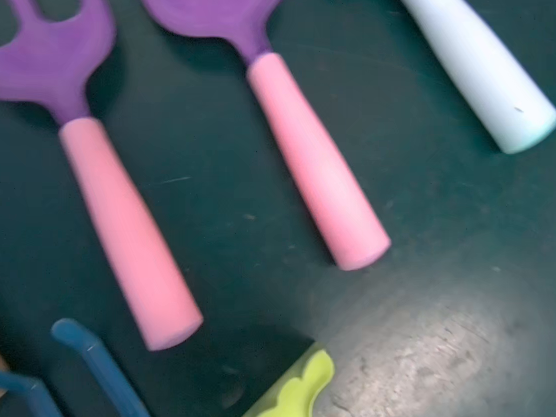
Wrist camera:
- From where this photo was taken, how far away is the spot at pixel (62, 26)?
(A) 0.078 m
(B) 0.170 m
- B
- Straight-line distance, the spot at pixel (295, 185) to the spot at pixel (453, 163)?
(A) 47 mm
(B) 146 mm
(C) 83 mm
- C
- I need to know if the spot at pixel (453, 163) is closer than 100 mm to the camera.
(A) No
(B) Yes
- A
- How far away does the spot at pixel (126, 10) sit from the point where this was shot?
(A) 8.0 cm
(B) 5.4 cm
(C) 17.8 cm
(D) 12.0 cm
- C
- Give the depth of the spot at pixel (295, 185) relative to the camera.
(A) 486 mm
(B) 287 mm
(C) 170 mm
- C
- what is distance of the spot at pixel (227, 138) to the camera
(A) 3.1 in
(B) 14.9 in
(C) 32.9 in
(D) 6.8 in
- D
